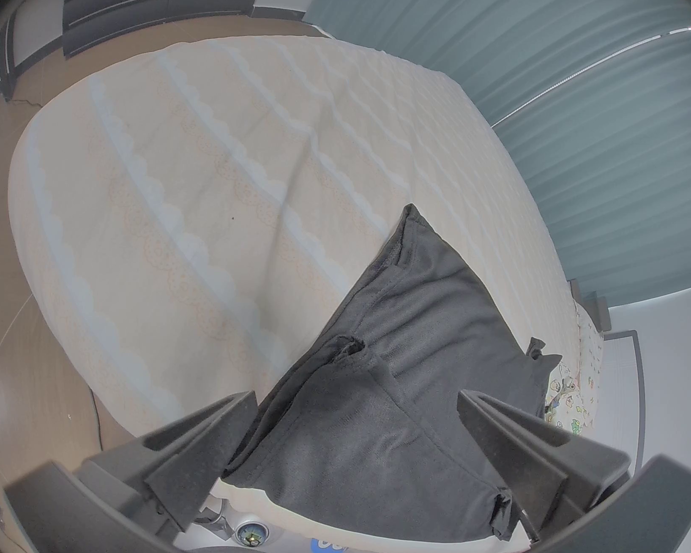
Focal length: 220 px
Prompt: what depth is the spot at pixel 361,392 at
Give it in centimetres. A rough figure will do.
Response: 15cm

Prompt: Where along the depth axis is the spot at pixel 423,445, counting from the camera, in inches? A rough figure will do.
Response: 7in

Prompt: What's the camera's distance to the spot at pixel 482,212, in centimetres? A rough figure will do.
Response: 39cm

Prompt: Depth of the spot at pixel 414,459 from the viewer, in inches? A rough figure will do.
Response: 6in

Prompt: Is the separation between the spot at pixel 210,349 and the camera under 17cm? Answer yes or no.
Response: Yes

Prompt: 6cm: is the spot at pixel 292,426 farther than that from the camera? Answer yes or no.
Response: Yes

